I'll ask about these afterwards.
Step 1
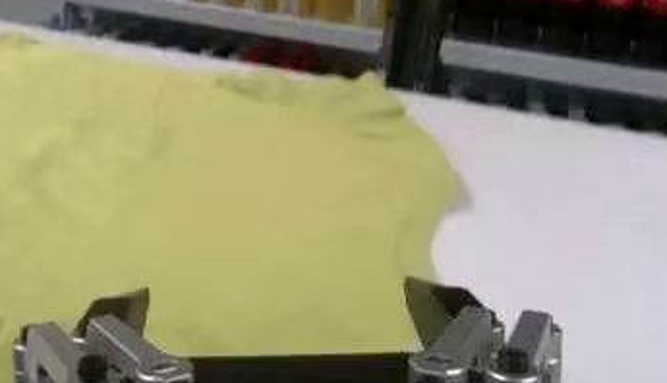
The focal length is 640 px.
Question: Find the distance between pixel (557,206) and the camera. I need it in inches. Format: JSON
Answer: {"result_in": 20}

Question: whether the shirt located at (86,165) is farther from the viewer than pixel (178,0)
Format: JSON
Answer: {"result": false}

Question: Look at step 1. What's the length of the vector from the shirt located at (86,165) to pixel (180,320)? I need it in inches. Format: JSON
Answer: {"result_in": 7}

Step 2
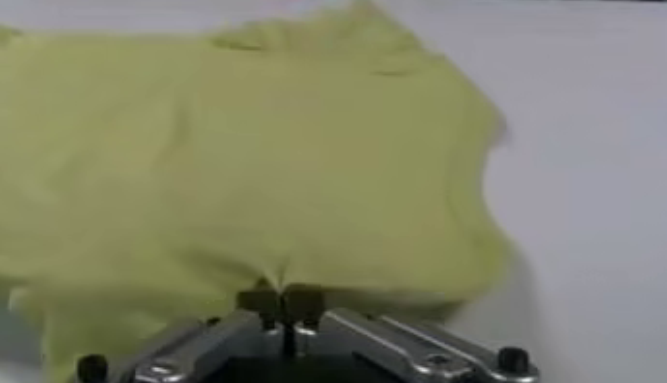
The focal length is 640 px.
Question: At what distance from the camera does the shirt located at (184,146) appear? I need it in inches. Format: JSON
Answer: {"result_in": 19}

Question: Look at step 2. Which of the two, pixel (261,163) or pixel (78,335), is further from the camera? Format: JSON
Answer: {"result": "pixel (261,163)"}

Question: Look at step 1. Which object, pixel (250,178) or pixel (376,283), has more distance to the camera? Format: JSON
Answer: {"result": "pixel (250,178)"}

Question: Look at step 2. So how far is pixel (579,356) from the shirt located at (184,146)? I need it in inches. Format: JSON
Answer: {"result_in": 12}

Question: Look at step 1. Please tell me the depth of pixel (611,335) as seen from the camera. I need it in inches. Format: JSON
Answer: {"result_in": 15}

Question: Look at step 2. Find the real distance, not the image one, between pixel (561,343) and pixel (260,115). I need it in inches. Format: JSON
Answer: {"result_in": 11}

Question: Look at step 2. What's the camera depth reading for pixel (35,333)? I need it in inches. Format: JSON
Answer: {"result_in": 13}

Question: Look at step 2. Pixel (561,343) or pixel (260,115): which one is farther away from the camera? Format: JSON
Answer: {"result": "pixel (260,115)"}

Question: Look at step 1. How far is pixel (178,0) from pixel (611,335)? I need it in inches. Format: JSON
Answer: {"result_in": 42}

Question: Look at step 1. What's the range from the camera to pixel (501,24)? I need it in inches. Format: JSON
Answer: {"result_in": 45}

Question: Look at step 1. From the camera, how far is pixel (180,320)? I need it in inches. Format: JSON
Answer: {"result_in": 13}

